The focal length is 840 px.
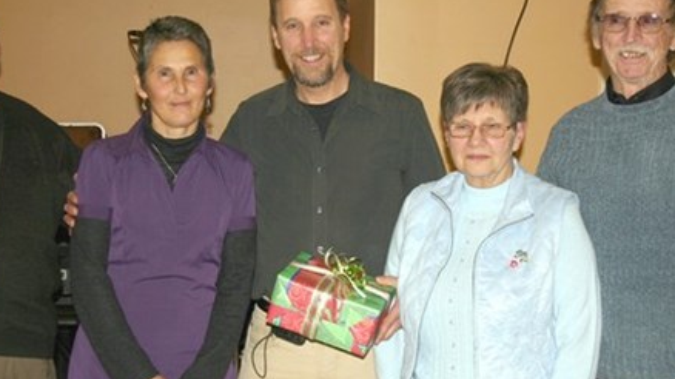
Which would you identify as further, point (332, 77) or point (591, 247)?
point (332, 77)

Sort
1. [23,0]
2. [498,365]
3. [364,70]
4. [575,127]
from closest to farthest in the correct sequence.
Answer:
[498,365] → [575,127] → [364,70] → [23,0]

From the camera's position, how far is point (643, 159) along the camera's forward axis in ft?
6.25

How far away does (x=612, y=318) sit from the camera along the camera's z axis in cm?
191

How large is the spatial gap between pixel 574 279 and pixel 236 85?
3.45m

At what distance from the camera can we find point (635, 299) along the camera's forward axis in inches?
74.1

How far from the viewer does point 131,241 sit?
1.94m

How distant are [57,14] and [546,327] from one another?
3.90 m

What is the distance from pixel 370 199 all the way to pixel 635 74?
0.72 m

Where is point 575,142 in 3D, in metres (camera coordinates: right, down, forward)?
(0.57, -0.11, 2.02)

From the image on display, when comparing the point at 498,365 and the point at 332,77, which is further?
the point at 332,77

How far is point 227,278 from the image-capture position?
1.98m

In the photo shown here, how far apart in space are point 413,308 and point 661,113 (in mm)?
716

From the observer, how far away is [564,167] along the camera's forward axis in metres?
2.03

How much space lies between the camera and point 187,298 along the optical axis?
194 cm

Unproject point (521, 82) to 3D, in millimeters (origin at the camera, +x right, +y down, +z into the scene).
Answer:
(398, -231, 1841)

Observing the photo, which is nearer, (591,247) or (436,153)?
(591,247)

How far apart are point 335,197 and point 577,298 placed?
2.36 feet

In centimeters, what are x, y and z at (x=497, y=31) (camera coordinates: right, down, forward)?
(59, -59, 316)

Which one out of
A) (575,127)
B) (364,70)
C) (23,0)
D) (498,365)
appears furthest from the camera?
(23,0)

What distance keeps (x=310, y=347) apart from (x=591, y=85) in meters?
1.64

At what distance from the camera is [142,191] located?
76.7 inches

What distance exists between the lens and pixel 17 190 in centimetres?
213
